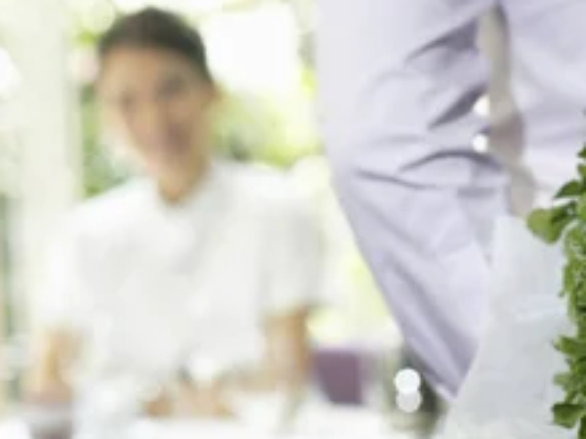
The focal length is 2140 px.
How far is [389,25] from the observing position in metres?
1.41

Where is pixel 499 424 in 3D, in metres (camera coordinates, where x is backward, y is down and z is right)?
(-1.27, 0.12, 0.12)

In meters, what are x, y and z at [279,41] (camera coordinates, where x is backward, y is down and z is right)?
(-6.69, -0.55, -0.04)

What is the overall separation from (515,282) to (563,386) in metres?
0.11

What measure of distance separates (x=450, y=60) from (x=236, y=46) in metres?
5.32

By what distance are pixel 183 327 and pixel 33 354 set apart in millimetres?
441

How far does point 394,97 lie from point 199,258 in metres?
3.59

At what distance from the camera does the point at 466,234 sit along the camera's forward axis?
4.56 ft

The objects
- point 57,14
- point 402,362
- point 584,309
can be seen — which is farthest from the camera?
point 57,14

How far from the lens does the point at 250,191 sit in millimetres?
5000

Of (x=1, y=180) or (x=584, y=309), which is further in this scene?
(x=1, y=180)

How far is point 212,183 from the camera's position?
5.02 meters

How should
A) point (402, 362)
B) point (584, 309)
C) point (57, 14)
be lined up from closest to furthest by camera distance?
point (584, 309) < point (402, 362) < point (57, 14)

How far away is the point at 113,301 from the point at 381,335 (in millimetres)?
1044

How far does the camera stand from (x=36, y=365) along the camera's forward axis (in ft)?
16.7

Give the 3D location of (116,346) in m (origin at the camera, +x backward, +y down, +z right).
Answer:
(-4.98, 0.29, -0.41)

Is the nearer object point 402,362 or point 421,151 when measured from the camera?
point 421,151

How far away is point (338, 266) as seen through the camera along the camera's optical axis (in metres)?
6.71

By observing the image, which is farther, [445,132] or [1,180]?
[1,180]

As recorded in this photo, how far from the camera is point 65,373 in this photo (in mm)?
4908

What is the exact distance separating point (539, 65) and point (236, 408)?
7.64ft

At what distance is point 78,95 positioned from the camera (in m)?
6.55

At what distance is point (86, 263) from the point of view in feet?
16.4
